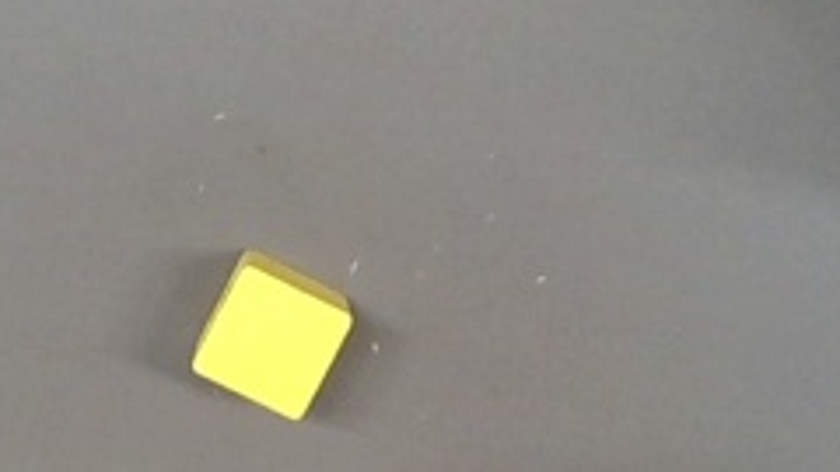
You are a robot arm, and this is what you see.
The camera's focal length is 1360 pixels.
<question>Measure the width of the yellow block at (x=278, y=326) from the image. (in meters) Answer in a sentence.</question>
<answer>It's about 0.051 m across.</answer>
